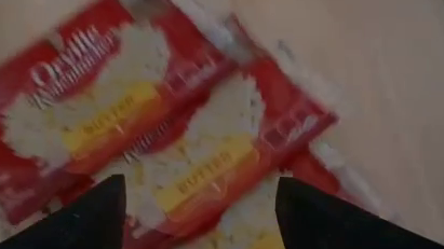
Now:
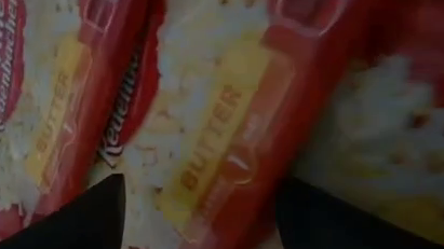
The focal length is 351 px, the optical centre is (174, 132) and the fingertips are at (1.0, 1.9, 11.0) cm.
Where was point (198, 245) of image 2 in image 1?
[176, 222]
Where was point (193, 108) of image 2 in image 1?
[200, 154]
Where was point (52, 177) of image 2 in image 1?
[91, 150]
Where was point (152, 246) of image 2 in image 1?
[144, 216]
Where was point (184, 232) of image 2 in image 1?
[168, 213]
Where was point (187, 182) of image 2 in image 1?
[181, 188]
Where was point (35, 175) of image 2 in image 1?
[71, 145]
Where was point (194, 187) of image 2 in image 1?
[185, 192]
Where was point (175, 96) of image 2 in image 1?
[192, 144]
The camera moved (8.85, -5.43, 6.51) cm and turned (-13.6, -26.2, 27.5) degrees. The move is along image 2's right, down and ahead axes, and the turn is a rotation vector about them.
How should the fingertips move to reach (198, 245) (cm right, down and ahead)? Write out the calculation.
Match in image 1: (176, 222)
Lens distortion: small
Corrected for the turn = (176, 222) rotated by (13.6, 26.2, -27.5) degrees = (368, 91)
Shift in x = 368 - 198 = 170 px
Pixels from centre = 368 - 174 = 194 px
Depth = (focal length * move right - pixels from centre * move ahead) / shift = (351 * 8.85 - 194 * 6.51) / 170 = (3106.35 - 1262.94) / 170 = 1843.41 / 170 = 10.8 cm
Right of the camera = (x - centre x) * depth / focal length = (198 - 174) * 10.8 / 351 = 0.7 cm
Down from the camera = (y - centre y) * depth / focal length = (245 - 132) * 10.8 / 351 = 3.5 cm
From the fingertips = (right, down, depth) - fingertips = (0.7, 3.5, 10.8) - (1.0, 1.9, 11.0) = (-0.3, 1.6, -0.2) cm
Would closing now pinch that exact spot? maybe
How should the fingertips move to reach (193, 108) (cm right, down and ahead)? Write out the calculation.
Match in image 1: (200, 154)
Lens distortion: small
Corrected for the turn = (200, 154) rotated by (13.6, 26.2, -27.5) degrees = (363, 8)
Shift in x = 363 - 193 = 170 px
Pixels from centre = 363 - 174 = 189 px
Depth = (focal length * move right - pixels from centre * move ahead) / shift = (351 * 8.85 - 189 * 6.51) / 170 = (3106.35 - 1230.39) / 170 = 1875.96 / 170 = 11.0 cm
Right of the camera = (x - centre x) * depth / focal length = (193 - 174) * 11.0 / 351 = 0.6 cm
Down from the camera = (y - centre y) * depth / focal length = (108 - 132) * 11.0 / 351 = -0.8 cm
From the fingertips = (right, down, depth) - fingertips = (0.6, -0.8, 11.0) - (1.0, 1.9, 11.0) = (-0.4, -2.7, 0.0) cm
Would closing now pinch that exact spot? no
